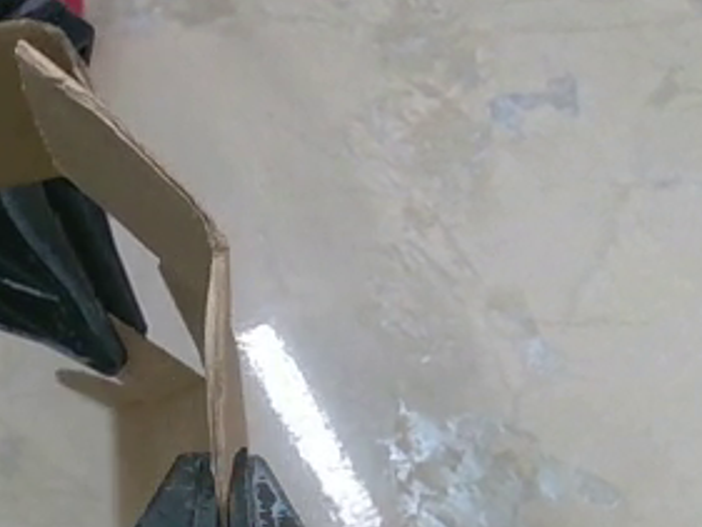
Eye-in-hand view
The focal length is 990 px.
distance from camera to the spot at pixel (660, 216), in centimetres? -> Approximately 57.5 cm
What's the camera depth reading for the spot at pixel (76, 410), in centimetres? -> Approximately 52.1 cm
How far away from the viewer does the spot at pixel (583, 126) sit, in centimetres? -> Approximately 60.7 cm
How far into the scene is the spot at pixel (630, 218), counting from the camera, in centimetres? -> Approximately 57.4 cm
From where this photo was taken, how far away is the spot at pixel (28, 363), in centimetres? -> Approximately 53.6 cm
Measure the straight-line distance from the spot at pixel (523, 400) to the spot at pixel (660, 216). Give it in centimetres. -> Approximately 13.9 cm
